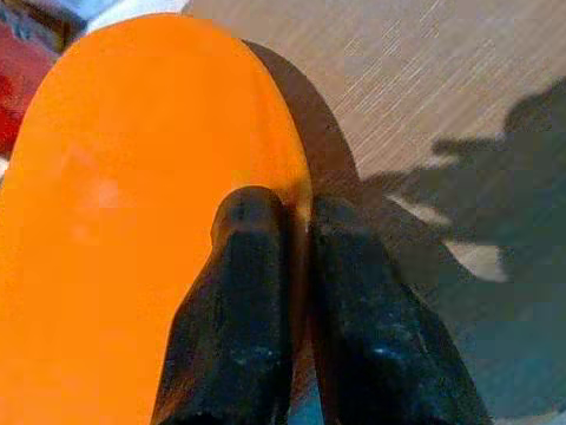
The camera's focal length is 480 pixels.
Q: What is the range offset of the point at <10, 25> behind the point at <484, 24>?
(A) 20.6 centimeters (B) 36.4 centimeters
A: (A)
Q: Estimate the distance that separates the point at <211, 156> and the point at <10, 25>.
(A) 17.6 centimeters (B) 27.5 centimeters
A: (B)
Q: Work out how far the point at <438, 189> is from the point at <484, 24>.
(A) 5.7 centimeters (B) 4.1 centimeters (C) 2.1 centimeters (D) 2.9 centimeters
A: (B)
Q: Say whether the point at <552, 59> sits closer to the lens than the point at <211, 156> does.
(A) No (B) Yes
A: (B)
